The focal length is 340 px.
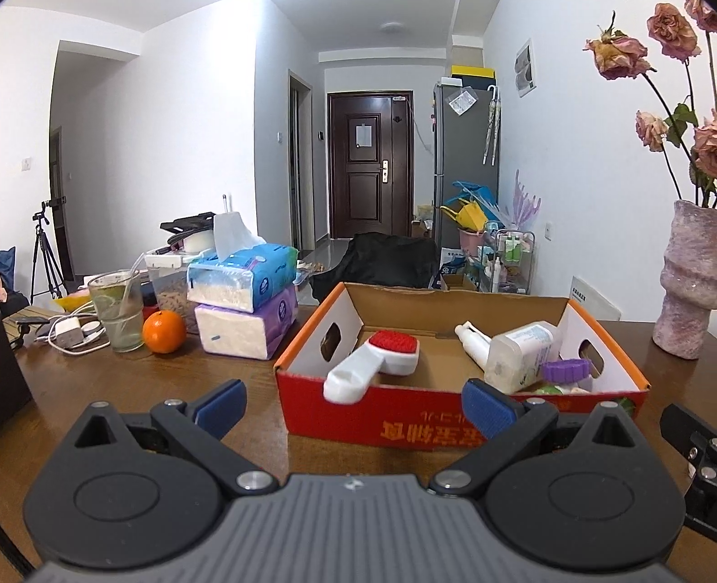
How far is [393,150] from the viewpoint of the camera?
14.199 ft

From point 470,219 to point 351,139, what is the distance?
2635 millimetres

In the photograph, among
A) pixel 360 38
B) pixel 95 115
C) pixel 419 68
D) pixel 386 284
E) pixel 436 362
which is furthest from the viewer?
pixel 419 68

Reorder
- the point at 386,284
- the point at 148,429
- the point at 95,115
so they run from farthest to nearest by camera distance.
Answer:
the point at 95,115 > the point at 386,284 > the point at 148,429

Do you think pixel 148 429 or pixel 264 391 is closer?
pixel 148 429

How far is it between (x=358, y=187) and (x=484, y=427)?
4.69 m

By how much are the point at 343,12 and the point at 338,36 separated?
2.307 feet

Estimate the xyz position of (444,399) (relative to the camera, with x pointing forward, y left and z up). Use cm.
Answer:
(23.7, -6.3, -8.0)

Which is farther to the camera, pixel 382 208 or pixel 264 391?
pixel 382 208

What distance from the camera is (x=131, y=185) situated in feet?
8.72

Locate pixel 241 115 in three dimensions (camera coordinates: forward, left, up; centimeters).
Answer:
(234.7, 93.6, 141.5)

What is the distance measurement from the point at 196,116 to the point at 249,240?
2678 mm

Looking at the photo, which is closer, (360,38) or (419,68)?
(360,38)

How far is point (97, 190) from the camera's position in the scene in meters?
2.73

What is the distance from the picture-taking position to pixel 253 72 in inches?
87.18

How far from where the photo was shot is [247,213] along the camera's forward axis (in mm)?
2619

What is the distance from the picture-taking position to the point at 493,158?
262.0 centimetres

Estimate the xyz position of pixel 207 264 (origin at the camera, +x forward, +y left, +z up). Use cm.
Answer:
(38.3, 18.2, 3.3)

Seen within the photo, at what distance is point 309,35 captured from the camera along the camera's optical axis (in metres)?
3.18

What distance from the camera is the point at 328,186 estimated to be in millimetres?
4605

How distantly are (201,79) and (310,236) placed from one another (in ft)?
7.20

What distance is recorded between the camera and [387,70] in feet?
12.66

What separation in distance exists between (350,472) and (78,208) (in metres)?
4.28
